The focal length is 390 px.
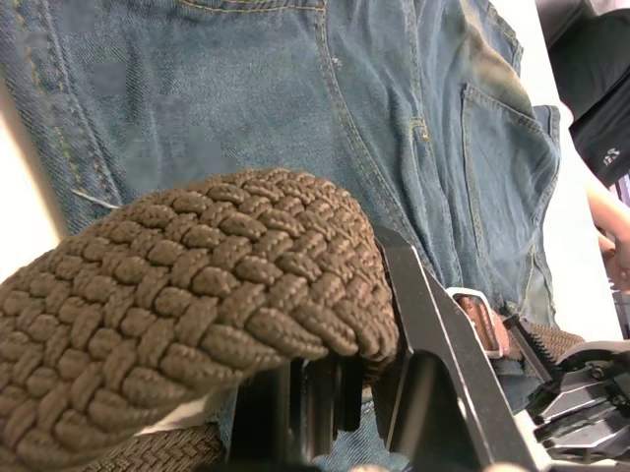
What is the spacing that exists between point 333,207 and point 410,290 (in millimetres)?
20

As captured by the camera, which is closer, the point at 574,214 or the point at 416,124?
the point at 416,124

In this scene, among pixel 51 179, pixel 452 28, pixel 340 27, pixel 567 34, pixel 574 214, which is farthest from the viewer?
pixel 567 34

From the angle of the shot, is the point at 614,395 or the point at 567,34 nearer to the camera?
the point at 614,395

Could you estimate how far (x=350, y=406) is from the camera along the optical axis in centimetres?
6.8

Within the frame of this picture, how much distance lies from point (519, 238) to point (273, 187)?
0.35 metres

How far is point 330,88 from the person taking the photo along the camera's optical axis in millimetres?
220

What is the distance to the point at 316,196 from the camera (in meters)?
0.07

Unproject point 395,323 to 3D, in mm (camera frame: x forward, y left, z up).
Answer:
(62, -13, -14)

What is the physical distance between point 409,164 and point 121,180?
169 millimetres

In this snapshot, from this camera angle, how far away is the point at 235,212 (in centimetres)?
6.1

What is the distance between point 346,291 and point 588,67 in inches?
40.47

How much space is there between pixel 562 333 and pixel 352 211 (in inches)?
10.40

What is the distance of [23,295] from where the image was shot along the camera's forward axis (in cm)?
6.1

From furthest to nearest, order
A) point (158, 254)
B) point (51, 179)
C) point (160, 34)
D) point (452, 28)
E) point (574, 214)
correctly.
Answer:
1. point (574, 214)
2. point (452, 28)
3. point (160, 34)
4. point (51, 179)
5. point (158, 254)

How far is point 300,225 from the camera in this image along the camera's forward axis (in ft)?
0.20

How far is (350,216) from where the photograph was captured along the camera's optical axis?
7.0 centimetres

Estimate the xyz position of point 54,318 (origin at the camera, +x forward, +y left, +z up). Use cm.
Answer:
(5.6, 3.8, -1.2)

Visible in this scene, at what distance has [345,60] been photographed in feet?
0.76

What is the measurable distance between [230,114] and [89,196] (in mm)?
72

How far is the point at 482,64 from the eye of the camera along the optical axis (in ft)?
1.20

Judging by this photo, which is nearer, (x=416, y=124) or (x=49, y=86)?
(x=49, y=86)

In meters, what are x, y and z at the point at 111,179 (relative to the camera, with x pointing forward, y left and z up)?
(0.142, 0.074, 0.020)
